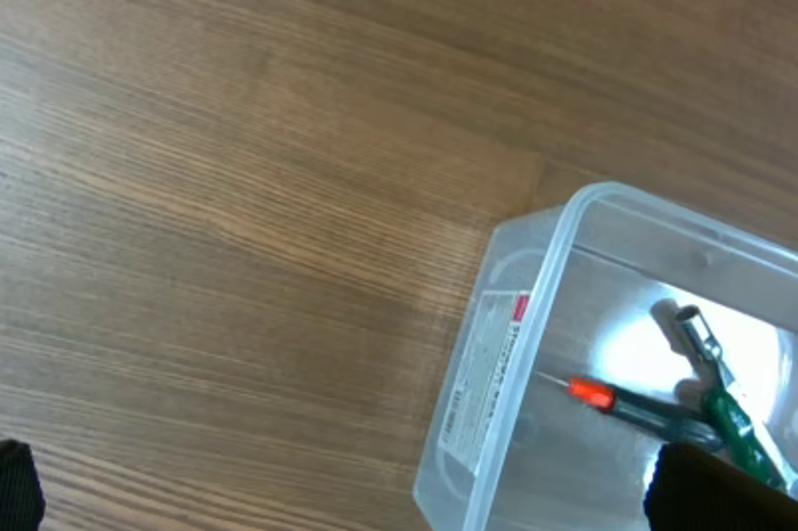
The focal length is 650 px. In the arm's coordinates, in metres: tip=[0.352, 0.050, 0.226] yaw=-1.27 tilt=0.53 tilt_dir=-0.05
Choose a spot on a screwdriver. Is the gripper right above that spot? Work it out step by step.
Screwdriver: at (669, 420)
Where the gripper would land: (255, 328)
Error right in the image: about 0.237 m
Error up in the image: about -0.056 m
Image right, in the arm's axes = (cos(yaw), sin(yaw)) = (cos(-1.27), sin(-1.27)) = (0.296, -0.955)
Image up, in the arm's axes = (-sin(yaw), cos(yaw)) = (0.955, 0.296)
Move = error right * image right + error up * image up = 0.237 * (0.296, -0.955) + (-0.056) * (0.955, 0.296) = (0.017, -0.243) m
New position = tip + move = (0.352, 0.050) + (0.017, -0.243) = (0.369, -0.193) m
Length of the move = sqrt(0.017^2 + (-0.243)^2) = 0.244 m
Lined up (within 0.02 m)? 0.244 >= 0.02, so no
